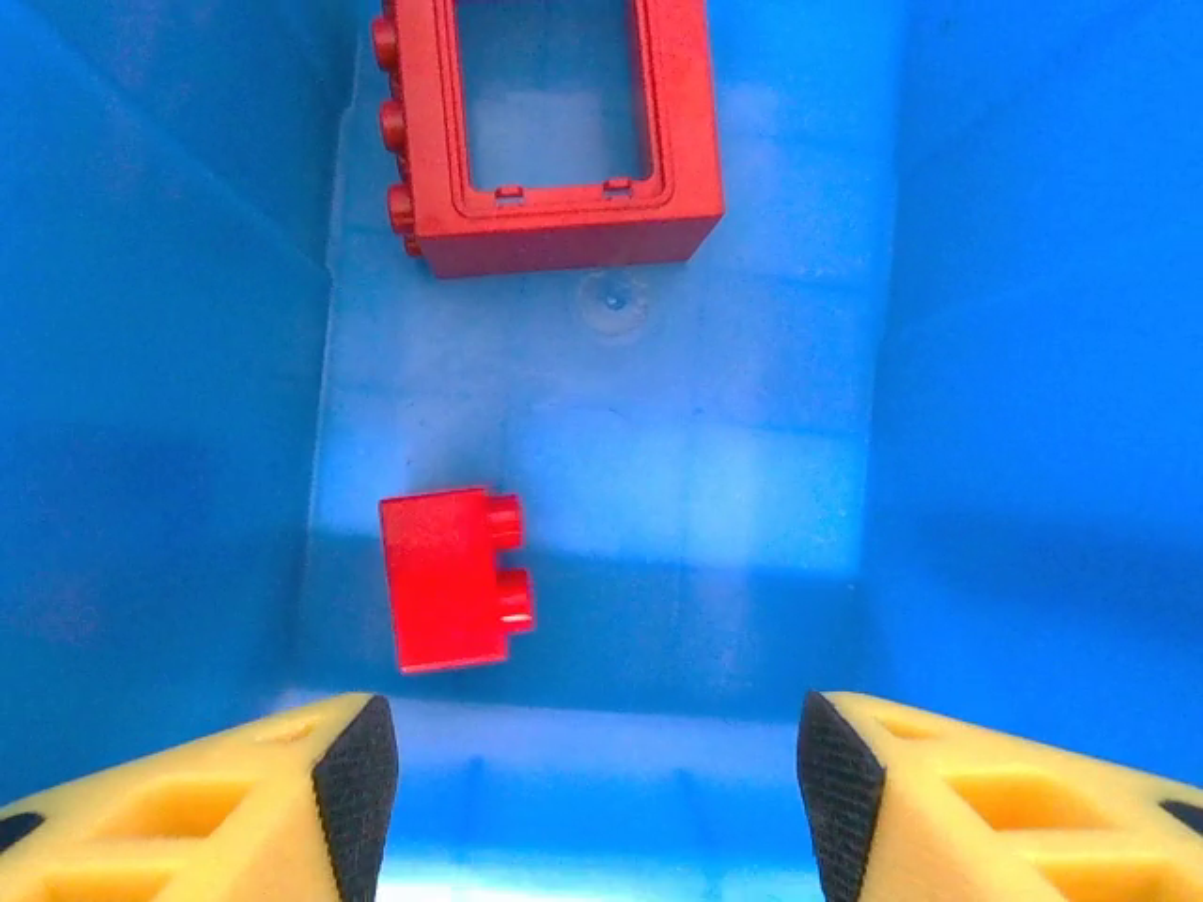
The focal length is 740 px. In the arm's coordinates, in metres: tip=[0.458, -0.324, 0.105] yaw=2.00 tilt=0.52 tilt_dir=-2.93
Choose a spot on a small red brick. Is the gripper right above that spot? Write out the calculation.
Small red brick: at (448, 581)
Spot straight below the gripper: (554, 628)
Gap right in the image ~ -0.021 m
Gap up in the image ~ 0.014 m
Image right, in the arm's axes = (cos(yaw), sin(yaw)) = (cos(2.00), sin(2.00)) = (-0.416, 0.909)
Image up, in the arm's axes = (-sin(yaw), cos(yaw)) = (-0.909, -0.416)
Move = gap right * image right + gap up * image up = -0.021 * (-0.416, 0.909) + 0.014 * (-0.909, -0.416) = (-0.004, -0.025) m
Target = tip + move = (0.458, -0.324) + (-0.004, -0.025) = (0.454, -0.349) m
Distance to move = sqrt((-0.004)**2 + (-0.025)**2) = 0.025 m
Lined up (within 0.02 m)? 0.025 >= 0.02, so no
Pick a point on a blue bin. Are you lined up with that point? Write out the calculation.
Blue bin: at (1015, 376)
Spot straight below the gripper: (554, 628)
Gap right in the image ~ 0.074 m
Gap up in the image ~ 0.049 m
Image right, in the arm's axes = (cos(yaw), sin(yaw)) = (cos(2.00), sin(2.00)) = (-0.416, 0.909)
Image up, in the arm's axes = (-sin(yaw), cos(yaw)) = (-0.909, -0.416)
Move = gap right * image right + gap up * image up = 0.074 * (-0.416, 0.909) + 0.049 * (-0.909, -0.416) = (-0.075, 0.047) m
Target = tip + move = (0.458, -0.324) + (-0.075, 0.047) = (0.383, -0.277) m
Distance to move = sqrt((-0.075)**2 + 0.047**2) = 0.089 m
Lined up (within 0.02 m)? 0.089 >= 0.02, so no
